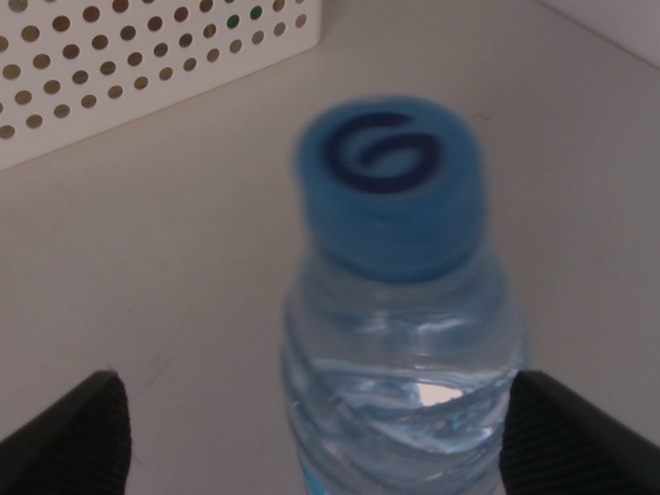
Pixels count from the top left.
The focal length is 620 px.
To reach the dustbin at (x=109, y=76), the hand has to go left.
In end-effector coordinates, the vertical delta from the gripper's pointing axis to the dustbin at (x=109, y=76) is 4 centimeters up.
